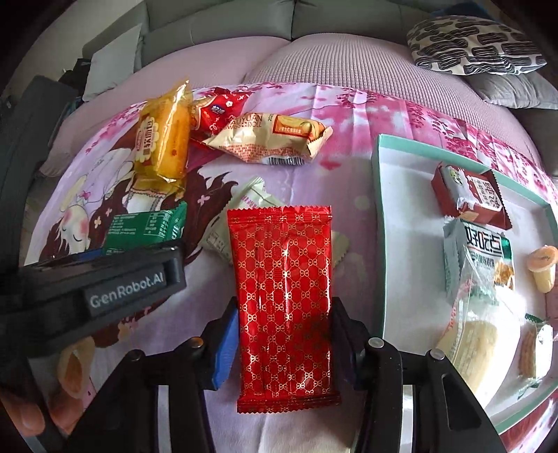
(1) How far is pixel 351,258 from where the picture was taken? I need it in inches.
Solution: 5.4 inches.
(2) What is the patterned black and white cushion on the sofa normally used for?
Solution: It is used for resting against or leaning on comfortably.
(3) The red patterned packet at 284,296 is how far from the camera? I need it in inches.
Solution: 4.0 inches.
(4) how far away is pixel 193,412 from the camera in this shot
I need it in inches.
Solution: 1.7 inches.
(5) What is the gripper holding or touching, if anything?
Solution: A red patterned packet
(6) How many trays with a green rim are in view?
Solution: There is one tray with a green rim.
